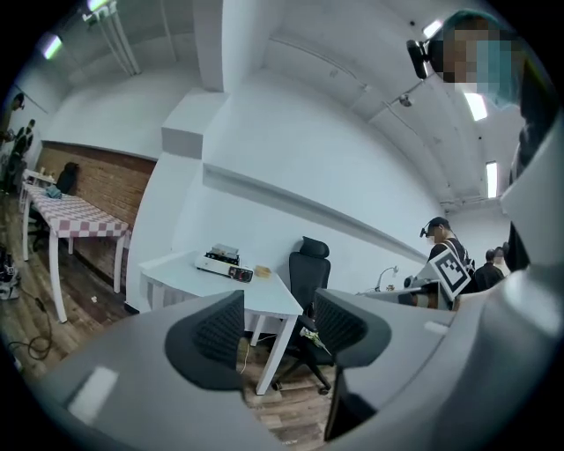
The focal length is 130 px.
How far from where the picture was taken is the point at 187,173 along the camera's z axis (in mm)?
871

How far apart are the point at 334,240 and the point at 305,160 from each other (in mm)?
872

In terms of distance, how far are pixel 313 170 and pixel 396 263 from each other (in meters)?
1.913

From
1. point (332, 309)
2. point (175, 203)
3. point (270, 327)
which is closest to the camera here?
point (332, 309)

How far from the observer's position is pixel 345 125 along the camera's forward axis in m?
1.339

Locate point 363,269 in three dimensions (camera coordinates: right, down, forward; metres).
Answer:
(1.014, 0.558, 1.462)

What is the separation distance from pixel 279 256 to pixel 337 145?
52.26 inches

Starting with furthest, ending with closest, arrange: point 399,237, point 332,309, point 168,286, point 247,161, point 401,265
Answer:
point 401,265 > point 399,237 > point 247,161 > point 168,286 > point 332,309

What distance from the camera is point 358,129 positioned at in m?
1.394

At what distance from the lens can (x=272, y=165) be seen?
108.0 cm

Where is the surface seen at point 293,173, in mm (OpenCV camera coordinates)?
(95, -453, 1120)

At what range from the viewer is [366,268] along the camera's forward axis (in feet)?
4.837

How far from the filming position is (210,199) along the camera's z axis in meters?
1.084

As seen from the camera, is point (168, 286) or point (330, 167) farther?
point (330, 167)

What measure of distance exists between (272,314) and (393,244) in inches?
80.88

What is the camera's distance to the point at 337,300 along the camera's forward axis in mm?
72

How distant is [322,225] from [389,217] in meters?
0.953

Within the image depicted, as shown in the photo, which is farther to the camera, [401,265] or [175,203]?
[401,265]

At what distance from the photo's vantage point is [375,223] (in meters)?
1.335

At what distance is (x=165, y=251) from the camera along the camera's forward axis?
798 millimetres

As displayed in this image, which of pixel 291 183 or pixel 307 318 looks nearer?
pixel 307 318

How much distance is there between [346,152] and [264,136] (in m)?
0.912

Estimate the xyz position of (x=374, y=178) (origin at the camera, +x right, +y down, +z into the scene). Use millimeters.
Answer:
(1121, -575, 1385)
